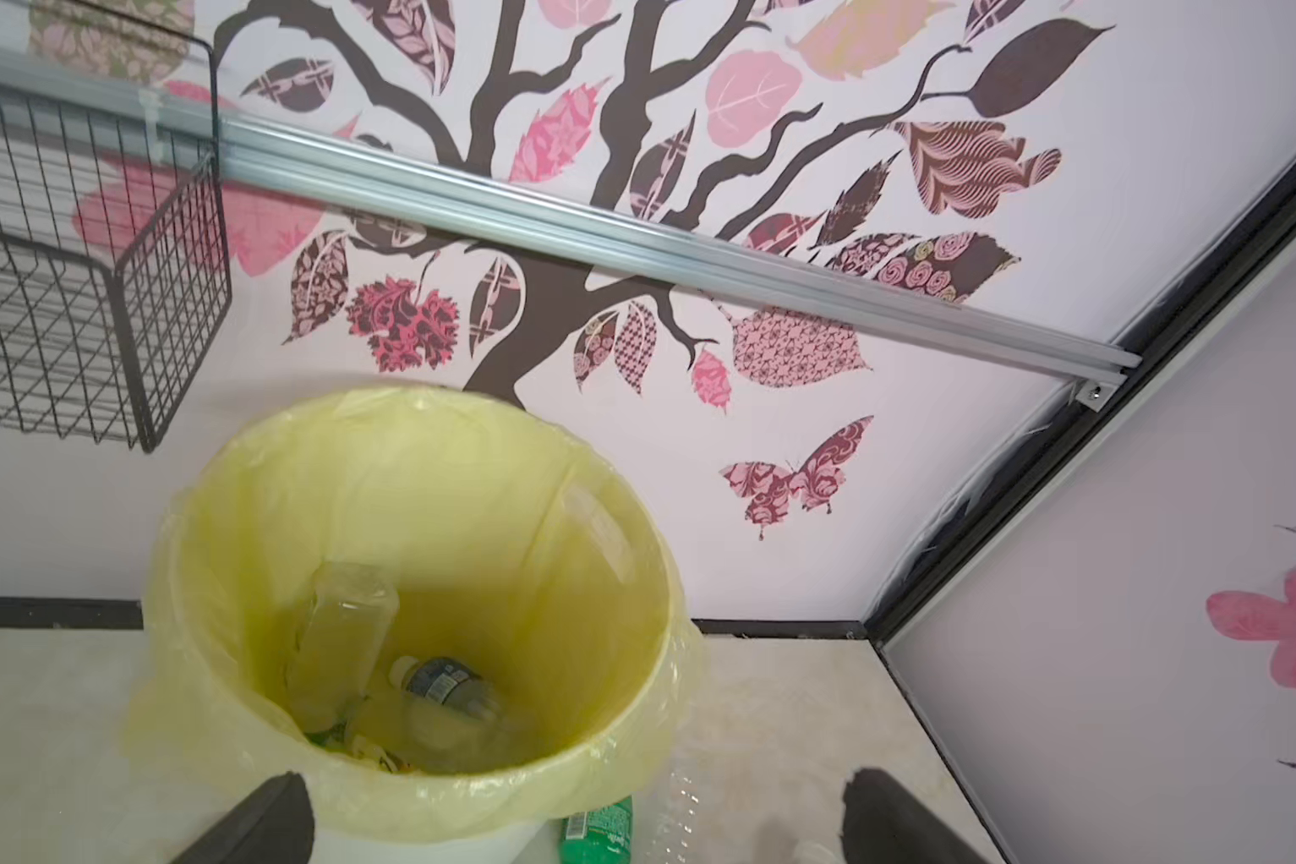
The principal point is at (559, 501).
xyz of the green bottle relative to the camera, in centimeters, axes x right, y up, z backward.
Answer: (2.2, -26.2, -45.8)
